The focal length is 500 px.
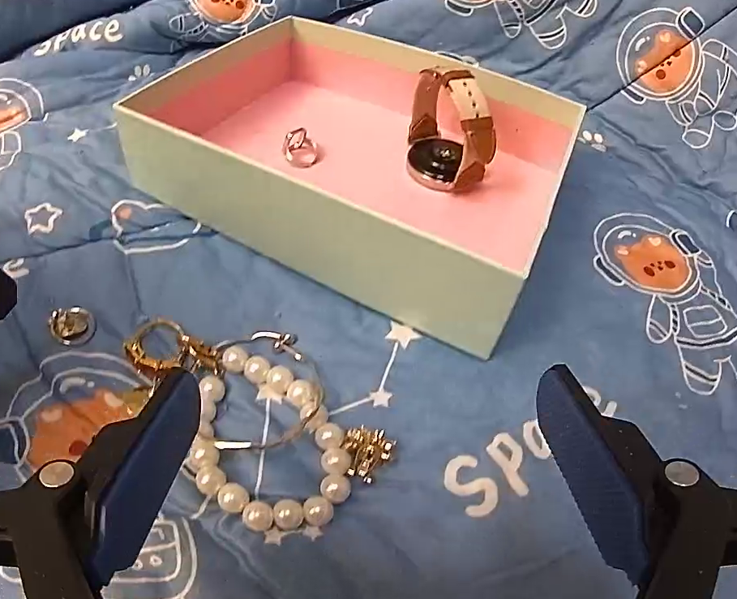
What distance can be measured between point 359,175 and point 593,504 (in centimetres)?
21.0

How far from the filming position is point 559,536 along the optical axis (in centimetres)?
14.4

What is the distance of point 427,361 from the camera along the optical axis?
7.40 inches

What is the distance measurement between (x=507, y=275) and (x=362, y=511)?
89mm

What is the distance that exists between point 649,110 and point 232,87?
0.278 metres

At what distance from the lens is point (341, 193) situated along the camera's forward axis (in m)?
0.248

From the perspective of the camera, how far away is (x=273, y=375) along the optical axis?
0.576 ft

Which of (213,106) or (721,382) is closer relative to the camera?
(721,382)

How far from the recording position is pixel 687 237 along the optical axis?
245mm

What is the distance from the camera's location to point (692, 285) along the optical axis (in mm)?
222

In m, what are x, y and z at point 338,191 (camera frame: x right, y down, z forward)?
(-0.015, -0.054, 0.249)

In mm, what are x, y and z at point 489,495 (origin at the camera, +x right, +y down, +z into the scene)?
(40, 66, 154)

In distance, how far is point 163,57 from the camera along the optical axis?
31.8 centimetres

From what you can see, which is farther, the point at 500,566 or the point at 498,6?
the point at 498,6

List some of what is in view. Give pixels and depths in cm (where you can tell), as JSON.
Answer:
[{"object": "brown-strap watch", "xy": [448, 134], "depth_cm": 28.9}, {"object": "quilt", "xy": [731, 360], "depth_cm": 18.9}, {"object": "pearl bracelet", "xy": [279, 441]}, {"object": "pale green box", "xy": [310, 215], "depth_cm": 18.2}, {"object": "small ring", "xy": [70, 323]}]

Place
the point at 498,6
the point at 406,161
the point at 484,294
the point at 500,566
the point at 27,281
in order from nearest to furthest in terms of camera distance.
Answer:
1. the point at 500,566
2. the point at 484,294
3. the point at 27,281
4. the point at 406,161
5. the point at 498,6

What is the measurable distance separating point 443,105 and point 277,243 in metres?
0.146

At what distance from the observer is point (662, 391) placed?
18.0 cm
